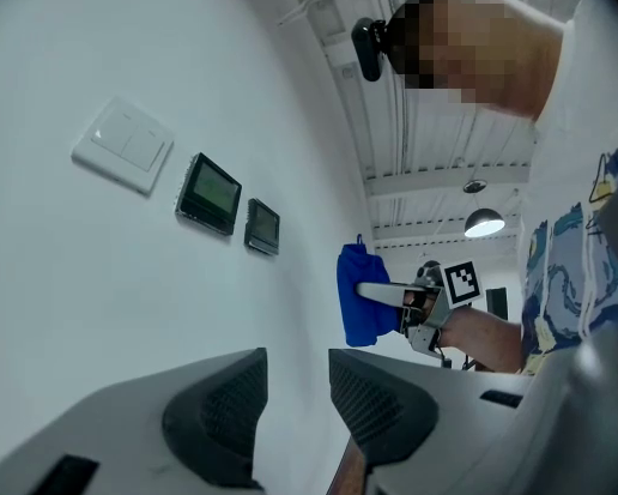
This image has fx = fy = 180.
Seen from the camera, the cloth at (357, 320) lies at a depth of 249 millimetres.
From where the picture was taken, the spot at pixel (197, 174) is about 192 millimetres away.
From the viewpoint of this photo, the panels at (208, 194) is 208 millimetres away.
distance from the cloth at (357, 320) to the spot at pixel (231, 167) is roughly 306 millimetres
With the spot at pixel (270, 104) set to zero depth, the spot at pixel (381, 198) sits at 2248 millimetres.
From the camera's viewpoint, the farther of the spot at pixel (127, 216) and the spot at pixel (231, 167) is the spot at pixel (231, 167).
